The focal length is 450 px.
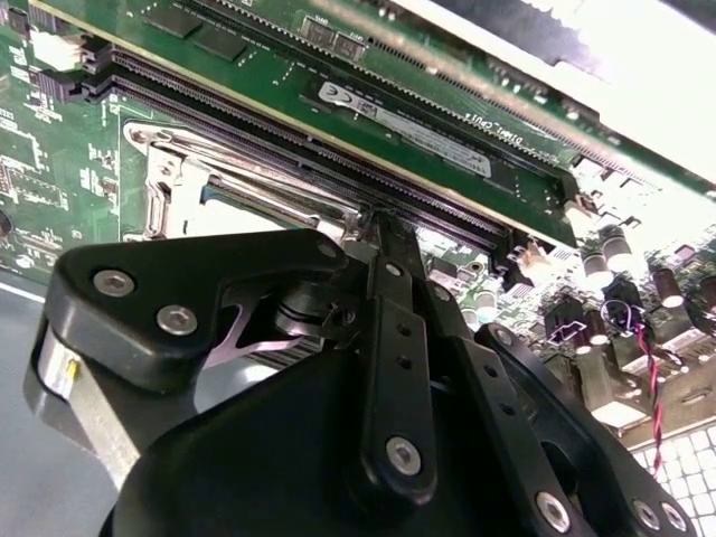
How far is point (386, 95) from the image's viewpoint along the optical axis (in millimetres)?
121

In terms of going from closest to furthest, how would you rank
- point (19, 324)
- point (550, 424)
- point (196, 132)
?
point (550, 424) → point (196, 132) → point (19, 324)

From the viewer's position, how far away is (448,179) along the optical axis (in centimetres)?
10.6

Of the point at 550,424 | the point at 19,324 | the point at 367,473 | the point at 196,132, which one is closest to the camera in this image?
the point at 367,473

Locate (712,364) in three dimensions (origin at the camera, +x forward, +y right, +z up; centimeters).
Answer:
(15.4, 12.5, -3.5)

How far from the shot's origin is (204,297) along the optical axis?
8.1 cm

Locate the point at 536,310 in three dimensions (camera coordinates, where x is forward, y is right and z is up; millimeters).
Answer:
(177, 72, -18)

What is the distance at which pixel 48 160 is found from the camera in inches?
6.43

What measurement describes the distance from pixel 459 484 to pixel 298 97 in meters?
0.087

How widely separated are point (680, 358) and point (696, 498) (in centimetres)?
4.6

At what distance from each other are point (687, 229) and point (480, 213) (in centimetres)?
6.6

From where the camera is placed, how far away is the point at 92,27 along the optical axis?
9.0cm

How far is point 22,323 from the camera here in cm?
21.2

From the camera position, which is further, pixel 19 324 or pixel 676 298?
pixel 19 324

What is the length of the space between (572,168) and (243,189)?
0.105 m

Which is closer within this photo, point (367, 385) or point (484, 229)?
point (367, 385)

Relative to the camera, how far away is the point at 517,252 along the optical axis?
13.9 cm

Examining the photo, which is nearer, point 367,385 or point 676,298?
point 367,385

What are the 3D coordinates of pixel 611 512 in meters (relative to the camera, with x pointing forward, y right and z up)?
(0.081, 0.047, -0.046)

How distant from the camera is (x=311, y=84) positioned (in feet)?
0.355

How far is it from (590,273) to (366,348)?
0.327ft

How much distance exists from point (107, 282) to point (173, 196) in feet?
0.292

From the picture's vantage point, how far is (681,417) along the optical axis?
15.6 centimetres
